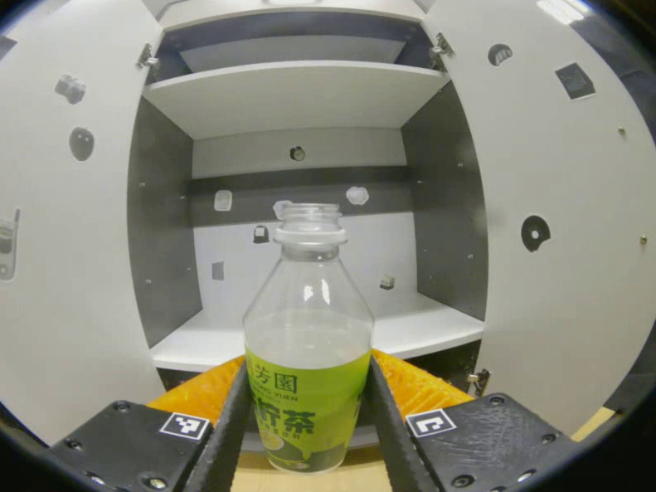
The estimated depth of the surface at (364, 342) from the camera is 110 millimeters.
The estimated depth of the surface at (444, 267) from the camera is 442 millimeters.
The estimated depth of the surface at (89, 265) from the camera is 178 millimeters.
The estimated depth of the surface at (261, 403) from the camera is 106 millimeters.
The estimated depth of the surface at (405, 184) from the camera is 552 millimeters.
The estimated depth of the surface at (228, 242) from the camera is 509 millimeters.
